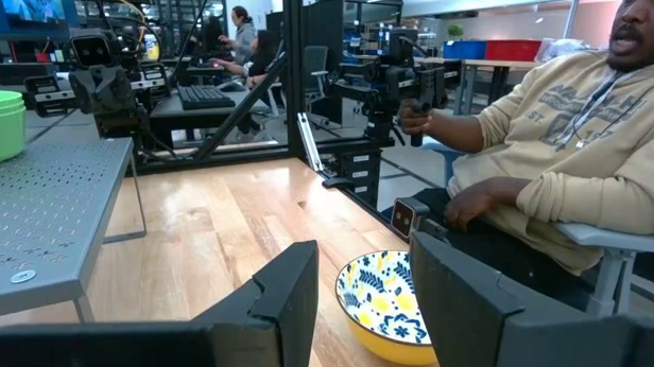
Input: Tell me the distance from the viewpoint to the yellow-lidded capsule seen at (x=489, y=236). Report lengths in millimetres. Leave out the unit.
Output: not found
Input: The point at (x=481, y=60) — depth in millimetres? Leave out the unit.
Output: 2991
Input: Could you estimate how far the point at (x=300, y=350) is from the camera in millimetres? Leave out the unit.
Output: 78
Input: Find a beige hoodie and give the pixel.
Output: (x=548, y=128)
